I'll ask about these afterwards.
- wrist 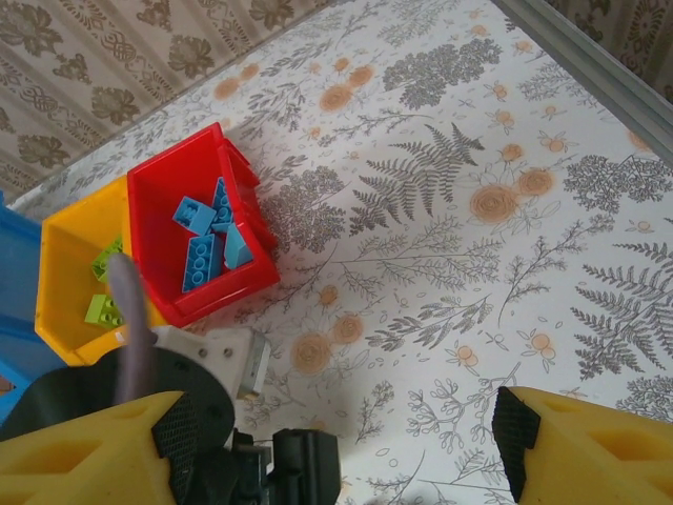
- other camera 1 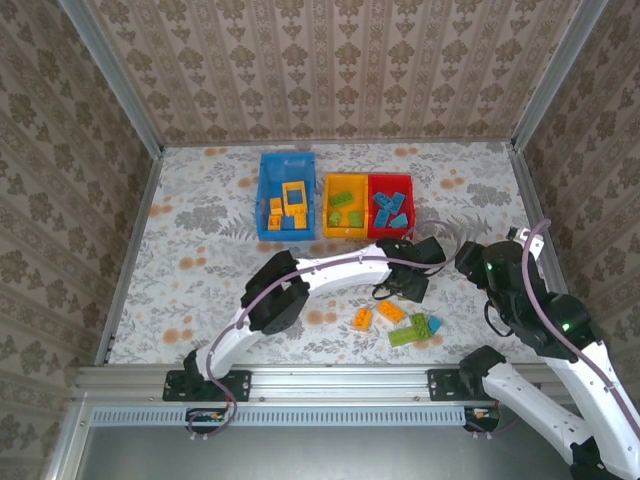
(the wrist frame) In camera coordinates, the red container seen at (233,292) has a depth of 393 mm.
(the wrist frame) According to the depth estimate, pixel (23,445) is 66 mm from the camera.
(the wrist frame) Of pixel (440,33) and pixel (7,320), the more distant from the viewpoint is pixel (440,33).
